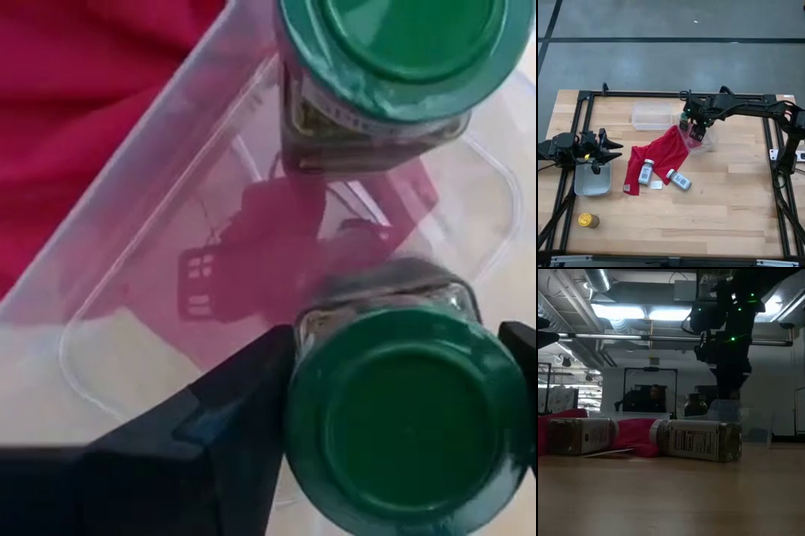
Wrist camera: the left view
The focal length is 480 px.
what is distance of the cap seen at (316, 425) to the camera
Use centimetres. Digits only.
8.1
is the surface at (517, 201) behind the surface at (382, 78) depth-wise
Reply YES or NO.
YES
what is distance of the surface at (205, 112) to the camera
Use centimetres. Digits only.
18.0
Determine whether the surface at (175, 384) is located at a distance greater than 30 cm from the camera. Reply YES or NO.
NO
